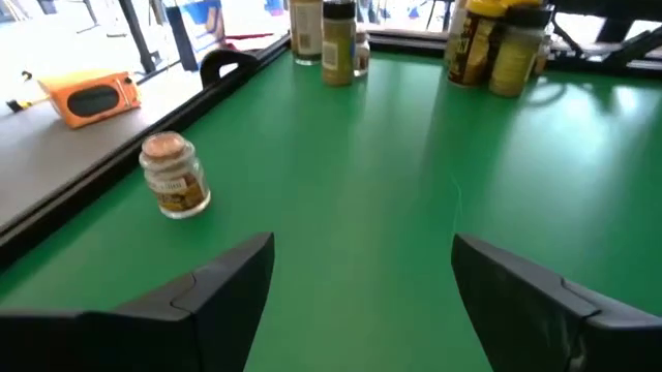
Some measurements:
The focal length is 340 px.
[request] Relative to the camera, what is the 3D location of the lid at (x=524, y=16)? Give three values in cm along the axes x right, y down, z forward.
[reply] (21.6, -19.6, 37.5)
